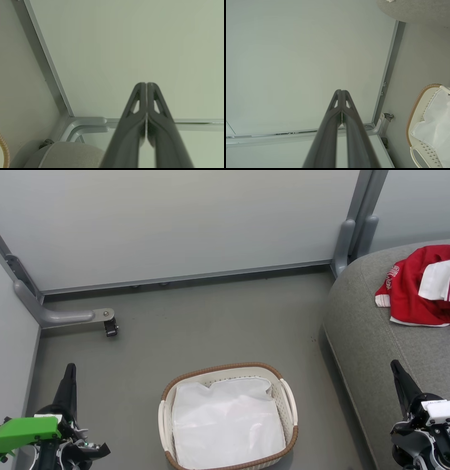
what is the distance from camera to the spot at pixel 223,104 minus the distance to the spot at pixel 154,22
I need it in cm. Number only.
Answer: 14.0
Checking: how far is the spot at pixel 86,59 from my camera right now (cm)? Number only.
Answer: 74.8
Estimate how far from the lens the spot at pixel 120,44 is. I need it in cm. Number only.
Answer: 68.2
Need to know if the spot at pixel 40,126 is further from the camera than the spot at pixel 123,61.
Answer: Yep
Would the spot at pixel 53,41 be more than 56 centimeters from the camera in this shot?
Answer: Yep
